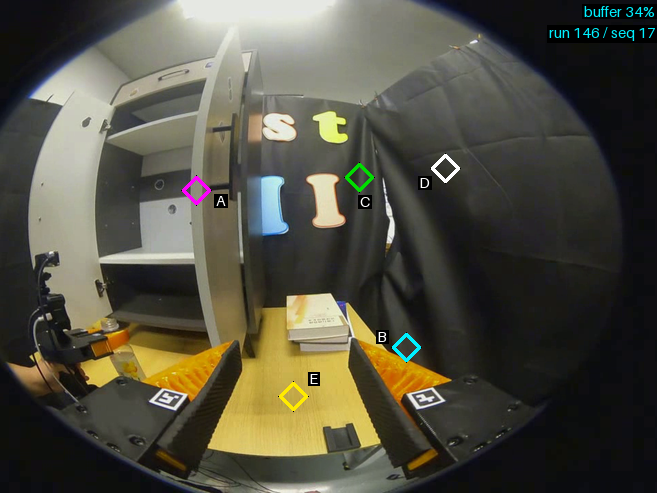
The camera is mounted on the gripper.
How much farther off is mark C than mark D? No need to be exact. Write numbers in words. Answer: Forty centimetres
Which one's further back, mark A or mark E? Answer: Mark E
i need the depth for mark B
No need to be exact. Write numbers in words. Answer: Eighty-four centimetres
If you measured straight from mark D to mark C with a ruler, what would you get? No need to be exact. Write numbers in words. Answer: Forty-nine centimetres
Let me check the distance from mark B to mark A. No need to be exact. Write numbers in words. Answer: One hundred centimetres
